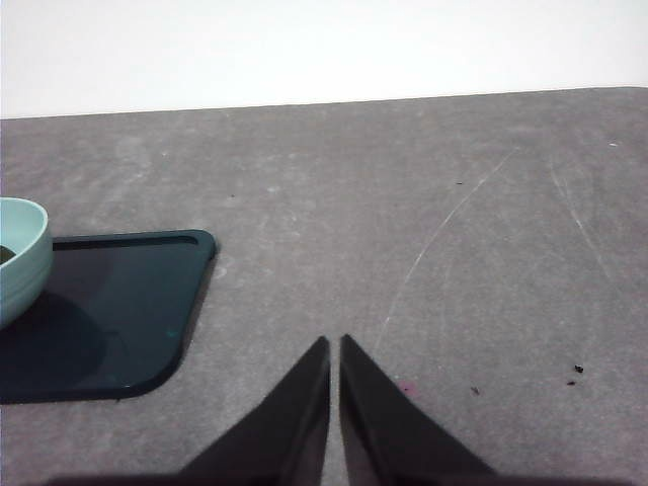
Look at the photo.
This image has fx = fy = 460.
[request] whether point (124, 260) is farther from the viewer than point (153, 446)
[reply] Yes.
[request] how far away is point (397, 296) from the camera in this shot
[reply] Approximately 313 mm.
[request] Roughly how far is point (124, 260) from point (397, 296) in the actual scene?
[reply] Approximately 211 mm.
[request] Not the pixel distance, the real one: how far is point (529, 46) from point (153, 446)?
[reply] Approximately 664 mm.
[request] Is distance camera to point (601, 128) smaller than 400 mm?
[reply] No.
